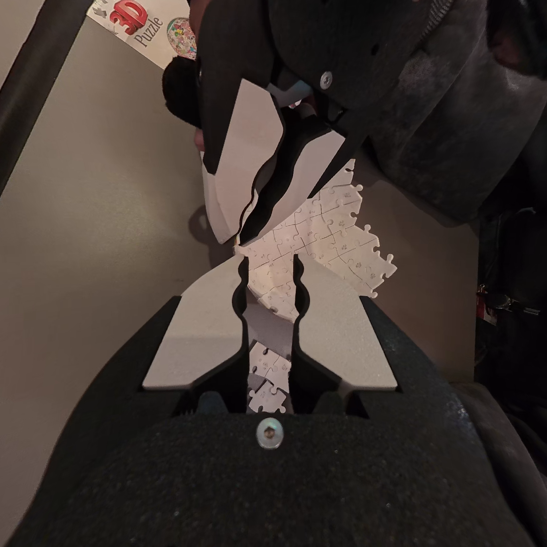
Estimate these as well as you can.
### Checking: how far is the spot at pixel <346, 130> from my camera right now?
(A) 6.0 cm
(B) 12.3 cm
B

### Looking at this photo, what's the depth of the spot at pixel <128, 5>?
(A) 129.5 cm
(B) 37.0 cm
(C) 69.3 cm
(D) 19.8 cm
D

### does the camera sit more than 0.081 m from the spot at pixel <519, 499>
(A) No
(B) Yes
B

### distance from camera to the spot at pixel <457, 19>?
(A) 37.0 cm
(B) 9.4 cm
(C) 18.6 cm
C

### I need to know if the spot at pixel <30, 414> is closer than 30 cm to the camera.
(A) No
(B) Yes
B

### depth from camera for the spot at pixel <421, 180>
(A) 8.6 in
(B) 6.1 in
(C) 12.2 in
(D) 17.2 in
C

